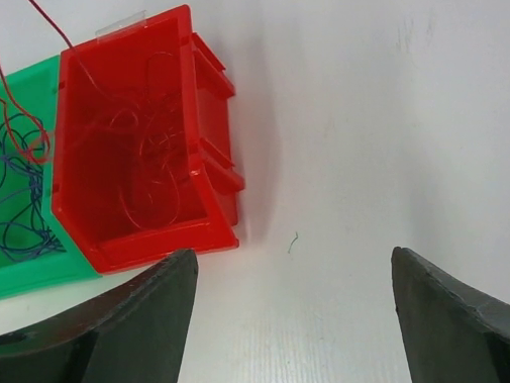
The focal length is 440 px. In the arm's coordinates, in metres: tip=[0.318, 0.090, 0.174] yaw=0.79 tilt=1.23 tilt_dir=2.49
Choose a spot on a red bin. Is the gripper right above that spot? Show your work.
Red bin: at (147, 185)
Going straight down, the gripper lands at: (373, 302)
Gap right in the picture ≈ -0.190 m
Gap up in the picture ≈ 0.106 m
Picture right, in the arm's axes = (cos(yaw), sin(yaw)) = (cos(0.79), sin(0.79)) = (0.704, 0.710)
Picture up, in the arm's axes = (-sin(yaw), cos(yaw)) = (-0.710, 0.704)
Move = gap right × picture right + gap up × picture up = -0.190 × (0.704, 0.710) + 0.106 × (-0.710, 0.704) = (-0.209, -0.060) m
New position = tip + move = (0.318, 0.090) + (-0.209, -0.060) = (0.109, 0.030) m
Distance to move = √((-0.209)² + (-0.060)²) = 0.217 m
Lined up (within 0.02 m)? 0.217 ≥ 0.02, so no
